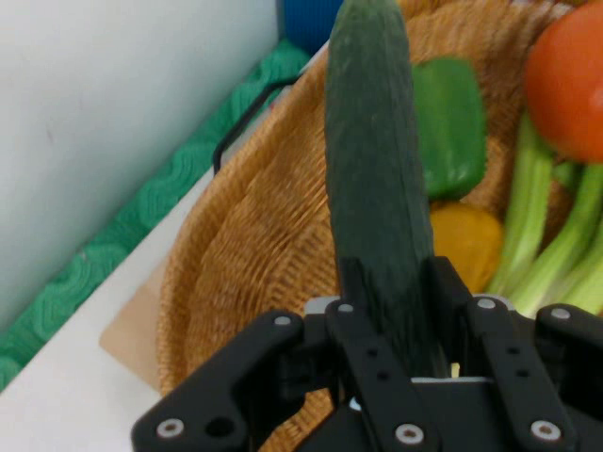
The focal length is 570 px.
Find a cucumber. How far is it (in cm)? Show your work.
Location: (378, 189)
Edge pixels: (328, 195), (424, 183)
Apparent size = sqrt((424 - 328)**2 + (195 - 183)**2) = 97 px
True size ~ 3.4 cm
Depth = focal length * true size / apparent size = 570 * 3.4 / 97 = 20.0 cm
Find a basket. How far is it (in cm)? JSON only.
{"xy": [244, 254], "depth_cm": 35.0}
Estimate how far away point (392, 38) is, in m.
0.214
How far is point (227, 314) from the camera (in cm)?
34.6
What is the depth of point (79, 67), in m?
0.460
